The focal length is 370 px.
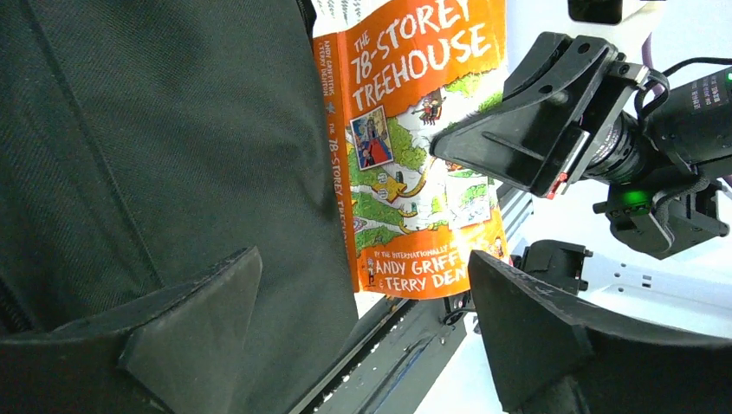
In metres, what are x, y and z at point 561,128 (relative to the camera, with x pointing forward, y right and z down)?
(0.237, 0.126, -0.050)

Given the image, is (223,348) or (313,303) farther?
(313,303)

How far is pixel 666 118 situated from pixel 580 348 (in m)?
0.268

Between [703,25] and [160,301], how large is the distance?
2.545ft

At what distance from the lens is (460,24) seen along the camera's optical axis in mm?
214

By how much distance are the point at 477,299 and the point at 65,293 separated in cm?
16.1

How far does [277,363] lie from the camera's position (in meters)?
0.211

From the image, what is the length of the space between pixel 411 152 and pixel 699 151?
0.201 m

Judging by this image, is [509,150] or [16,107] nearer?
[16,107]

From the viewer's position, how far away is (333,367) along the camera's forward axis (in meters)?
0.352

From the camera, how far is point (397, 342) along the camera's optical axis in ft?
1.388

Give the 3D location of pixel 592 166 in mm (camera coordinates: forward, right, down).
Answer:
(272, 167, -30)

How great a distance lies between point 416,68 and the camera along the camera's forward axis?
22.2cm

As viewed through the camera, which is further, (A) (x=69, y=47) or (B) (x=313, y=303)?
(B) (x=313, y=303)

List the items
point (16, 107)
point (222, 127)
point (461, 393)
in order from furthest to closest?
point (461, 393), point (222, 127), point (16, 107)

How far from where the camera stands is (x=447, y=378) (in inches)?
19.94

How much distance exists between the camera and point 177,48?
0.563ft

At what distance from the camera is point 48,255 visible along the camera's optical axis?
0.143 metres

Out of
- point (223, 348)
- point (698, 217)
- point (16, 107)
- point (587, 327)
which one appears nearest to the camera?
point (587, 327)

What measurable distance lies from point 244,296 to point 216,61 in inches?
4.80

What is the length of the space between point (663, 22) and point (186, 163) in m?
0.727

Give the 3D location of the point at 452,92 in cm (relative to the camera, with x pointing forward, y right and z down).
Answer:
(22.4, 5.2, -6.9)

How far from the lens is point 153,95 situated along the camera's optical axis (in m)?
0.167
